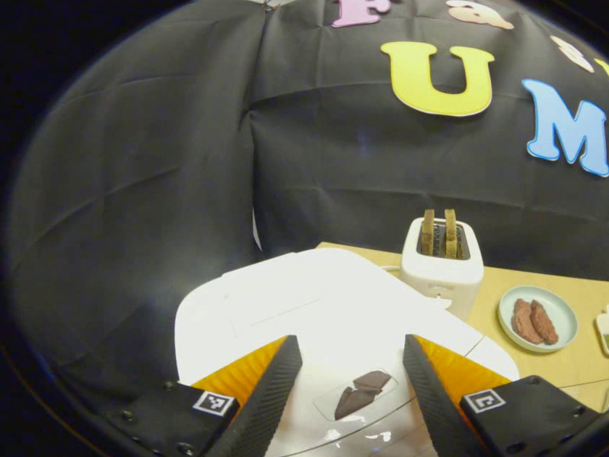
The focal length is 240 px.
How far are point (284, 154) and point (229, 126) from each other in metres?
0.249

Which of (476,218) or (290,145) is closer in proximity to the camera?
(476,218)

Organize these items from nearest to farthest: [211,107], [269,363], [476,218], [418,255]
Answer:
[269,363] → [418,255] → [476,218] → [211,107]

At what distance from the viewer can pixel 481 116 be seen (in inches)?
16.77

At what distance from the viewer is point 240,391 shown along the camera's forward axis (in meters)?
0.078

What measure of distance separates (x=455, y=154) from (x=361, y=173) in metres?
0.289

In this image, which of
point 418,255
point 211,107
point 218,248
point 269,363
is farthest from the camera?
point 218,248

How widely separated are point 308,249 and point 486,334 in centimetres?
68.4

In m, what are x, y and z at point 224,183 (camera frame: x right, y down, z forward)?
(-0.295, -0.185, 0.793)

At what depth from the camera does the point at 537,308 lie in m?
0.250

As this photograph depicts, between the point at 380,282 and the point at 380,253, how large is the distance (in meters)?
0.487

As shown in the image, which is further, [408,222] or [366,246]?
[366,246]

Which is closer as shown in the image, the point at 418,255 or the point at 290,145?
the point at 418,255

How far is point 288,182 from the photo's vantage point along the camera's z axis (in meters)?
0.795

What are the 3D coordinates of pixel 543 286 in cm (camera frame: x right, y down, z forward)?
(59.2, 15.7, 32.7)

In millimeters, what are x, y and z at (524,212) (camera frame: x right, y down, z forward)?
(628, -71, 444)

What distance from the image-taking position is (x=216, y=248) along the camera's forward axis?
82.2cm

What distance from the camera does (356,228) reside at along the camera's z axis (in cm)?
75.2

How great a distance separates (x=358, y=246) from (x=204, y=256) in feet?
1.835

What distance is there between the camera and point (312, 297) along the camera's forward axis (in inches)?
8.85

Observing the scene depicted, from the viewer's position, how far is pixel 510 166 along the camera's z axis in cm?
43.0

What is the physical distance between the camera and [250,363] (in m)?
0.106

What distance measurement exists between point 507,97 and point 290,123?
691 mm
